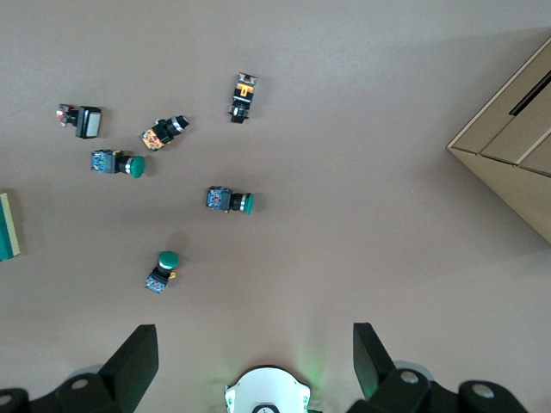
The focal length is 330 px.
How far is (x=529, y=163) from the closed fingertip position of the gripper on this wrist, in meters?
0.406

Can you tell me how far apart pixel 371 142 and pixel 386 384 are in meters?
0.512

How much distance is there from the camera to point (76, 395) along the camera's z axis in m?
0.098

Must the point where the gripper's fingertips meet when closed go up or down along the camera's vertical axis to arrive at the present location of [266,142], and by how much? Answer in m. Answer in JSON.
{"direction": "up", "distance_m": 0.171}

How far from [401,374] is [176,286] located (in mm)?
609

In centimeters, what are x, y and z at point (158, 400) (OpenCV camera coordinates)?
(-27.0, 43.9, 75.1)

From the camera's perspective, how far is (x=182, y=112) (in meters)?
0.551

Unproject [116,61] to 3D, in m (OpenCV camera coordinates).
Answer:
(-0.256, -0.233, 0.525)

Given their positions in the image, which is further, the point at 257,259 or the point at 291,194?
the point at 257,259

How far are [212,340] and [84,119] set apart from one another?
1.592 feet

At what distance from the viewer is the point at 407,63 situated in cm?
53.0

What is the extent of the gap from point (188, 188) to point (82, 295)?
1.055ft

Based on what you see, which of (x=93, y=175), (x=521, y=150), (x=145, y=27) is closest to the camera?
(x=521, y=150)

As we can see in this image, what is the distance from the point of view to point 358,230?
62.2 cm

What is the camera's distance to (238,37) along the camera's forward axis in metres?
0.516

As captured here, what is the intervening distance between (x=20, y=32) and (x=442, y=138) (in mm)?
698

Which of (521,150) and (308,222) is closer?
(521,150)

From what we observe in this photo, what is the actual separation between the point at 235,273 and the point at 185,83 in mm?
353

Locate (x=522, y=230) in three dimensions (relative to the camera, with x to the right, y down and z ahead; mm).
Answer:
(464, 42, 625)

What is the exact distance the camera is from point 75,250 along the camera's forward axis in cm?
63.0

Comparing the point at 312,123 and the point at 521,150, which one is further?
the point at 312,123

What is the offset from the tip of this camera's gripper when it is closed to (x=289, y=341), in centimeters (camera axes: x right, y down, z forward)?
(3.6, 22.2, 53.8)

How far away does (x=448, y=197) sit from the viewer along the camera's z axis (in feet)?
1.978

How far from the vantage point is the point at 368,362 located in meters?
0.122

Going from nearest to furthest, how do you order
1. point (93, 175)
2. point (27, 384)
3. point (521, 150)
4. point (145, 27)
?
point (521, 150) < point (145, 27) < point (93, 175) < point (27, 384)

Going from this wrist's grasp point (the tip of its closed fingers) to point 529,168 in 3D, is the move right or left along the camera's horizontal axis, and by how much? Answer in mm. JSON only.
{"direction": "right", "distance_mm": 310}

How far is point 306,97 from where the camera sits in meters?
0.546
